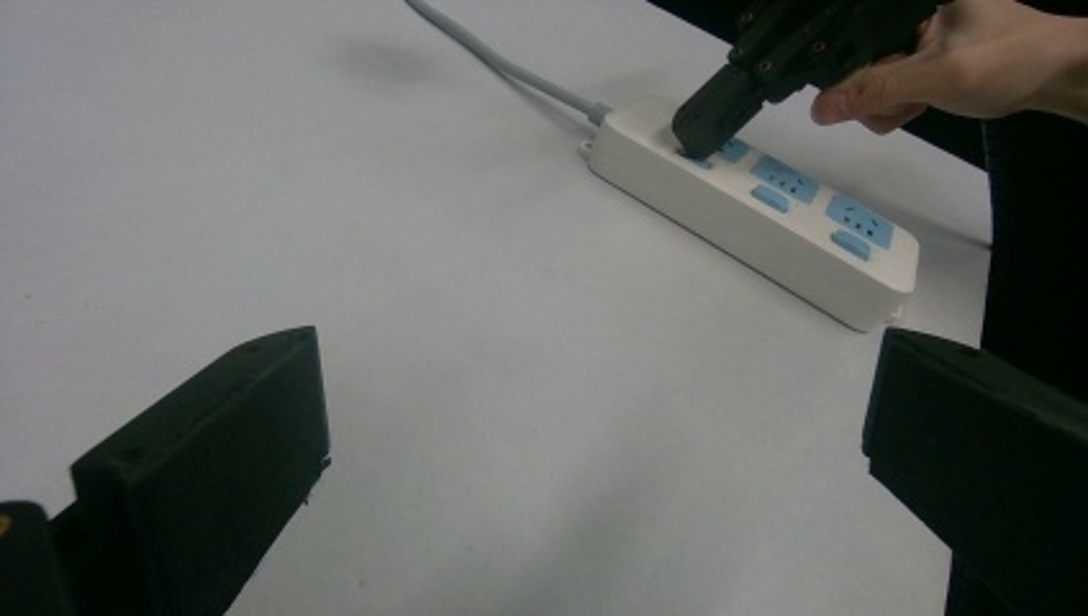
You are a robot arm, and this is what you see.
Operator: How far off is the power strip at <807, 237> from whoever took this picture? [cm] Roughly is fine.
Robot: Around 25cm.
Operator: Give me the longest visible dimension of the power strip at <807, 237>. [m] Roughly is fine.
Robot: Around 0.16m.
